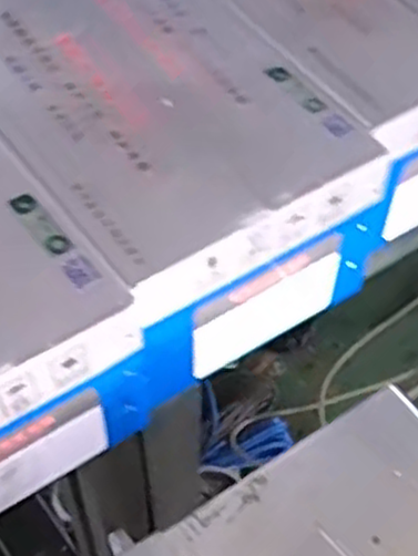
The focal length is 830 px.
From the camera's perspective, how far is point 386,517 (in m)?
0.691

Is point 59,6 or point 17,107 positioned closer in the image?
point 17,107

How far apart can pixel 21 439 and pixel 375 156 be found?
13.09 inches

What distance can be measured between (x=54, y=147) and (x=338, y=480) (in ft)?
1.173

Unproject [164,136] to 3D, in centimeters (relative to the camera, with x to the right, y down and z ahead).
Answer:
(-3.2, -10.3, 64.6)

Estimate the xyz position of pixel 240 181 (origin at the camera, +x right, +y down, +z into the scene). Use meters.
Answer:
(0.023, -0.068, 0.615)

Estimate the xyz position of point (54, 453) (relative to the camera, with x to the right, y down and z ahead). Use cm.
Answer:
(-11.3, 12.9, 60.5)

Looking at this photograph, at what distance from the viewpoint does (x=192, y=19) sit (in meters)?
0.728

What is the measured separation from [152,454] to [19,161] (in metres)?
0.413

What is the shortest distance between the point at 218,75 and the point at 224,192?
124mm

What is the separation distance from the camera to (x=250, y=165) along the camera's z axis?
624 millimetres

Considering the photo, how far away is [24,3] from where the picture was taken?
728mm

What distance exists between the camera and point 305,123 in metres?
0.655

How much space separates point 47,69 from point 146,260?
7.98 inches

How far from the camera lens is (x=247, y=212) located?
23.62 inches

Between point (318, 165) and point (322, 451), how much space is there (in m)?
0.253

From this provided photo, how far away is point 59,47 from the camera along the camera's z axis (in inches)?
27.56

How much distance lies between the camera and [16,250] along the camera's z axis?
1.868ft

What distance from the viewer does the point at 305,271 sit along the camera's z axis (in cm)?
68.4
